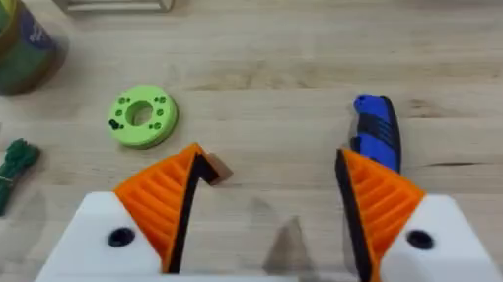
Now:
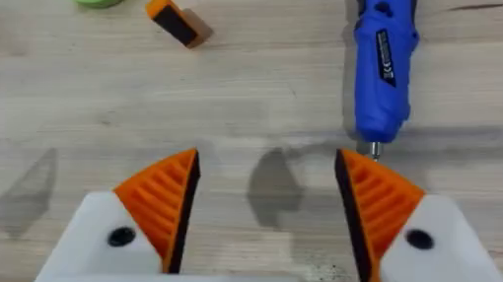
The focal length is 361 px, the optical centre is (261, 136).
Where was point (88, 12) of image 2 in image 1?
[128, 152]
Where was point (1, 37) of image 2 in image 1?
[51, 169]
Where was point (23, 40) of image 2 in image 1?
[69, 172]
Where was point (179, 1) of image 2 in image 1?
[205, 147]
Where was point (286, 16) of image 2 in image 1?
[294, 163]
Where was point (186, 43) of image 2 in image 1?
[209, 182]
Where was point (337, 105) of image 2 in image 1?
[339, 243]
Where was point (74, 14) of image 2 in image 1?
[117, 153]
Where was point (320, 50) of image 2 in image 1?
[322, 193]
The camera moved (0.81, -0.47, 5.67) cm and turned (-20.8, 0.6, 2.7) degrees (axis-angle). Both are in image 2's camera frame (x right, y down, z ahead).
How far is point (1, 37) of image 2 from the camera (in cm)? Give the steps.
Match in image 1: (51, 169)
Lens distortion: small
Corrected for the turn = (51, 169) rotated by (20.8, -0.6, -2.7) degrees = (38, 46)
Shift in x = 38 - 1 = 37 px
Pixels from centre = 38 - 261 = -223 px
Depth = (focal length * move right - pixels from centre * move ahead) / shift = (361 * 0.81 - (-223) * 5.67) / 37 = (292.41 - (-1264.41)) / 37 = 1556.82 / 37 = 42.1 cm
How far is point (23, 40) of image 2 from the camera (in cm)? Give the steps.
Match in image 1: (69, 172)
Lens distortion: small
Corrected for the turn = (69, 172) rotated by (20.8, -0.6, -2.7) degrees = (58, 48)
Shift in x = 58 - 23 = 35 px
Pixels from centre = 58 - 261 = -203 px
Depth = (focal length * move right - pixels from centre * move ahead) / shift = (361 * 0.81 - (-203) * 5.67) / 35 = (292.41 - (-1151.01)) / 35 = 1443.42 / 35 = 41.2 cm
